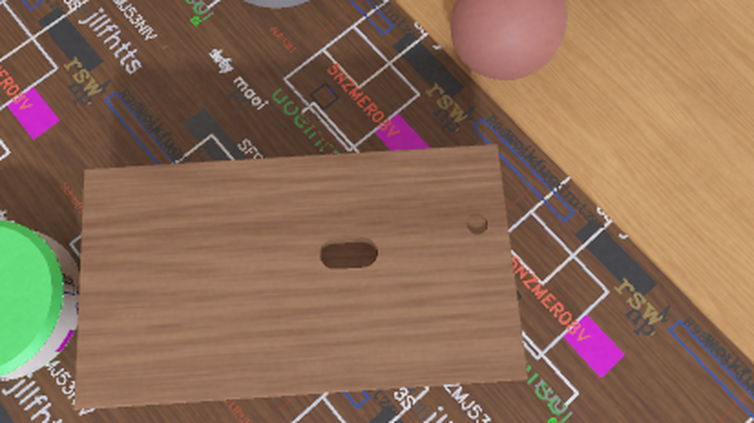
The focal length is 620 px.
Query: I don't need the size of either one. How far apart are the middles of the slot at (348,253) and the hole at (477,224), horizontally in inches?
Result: Roughly 2.6 inches.
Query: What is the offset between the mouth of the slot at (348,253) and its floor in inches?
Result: Roughly 0.5 inches.
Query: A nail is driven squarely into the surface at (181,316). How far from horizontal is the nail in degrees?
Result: Roughly 90 deg.
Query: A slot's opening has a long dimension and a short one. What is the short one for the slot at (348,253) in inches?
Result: Roughly 0.6 inches.
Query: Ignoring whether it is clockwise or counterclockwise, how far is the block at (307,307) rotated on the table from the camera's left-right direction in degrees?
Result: Roughly 4 deg.
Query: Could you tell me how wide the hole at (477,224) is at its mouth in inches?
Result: Roughly 0.4 inches.
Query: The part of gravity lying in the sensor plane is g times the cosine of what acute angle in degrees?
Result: Roughly 76 deg.
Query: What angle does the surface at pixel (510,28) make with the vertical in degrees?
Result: Roughly 53 deg.
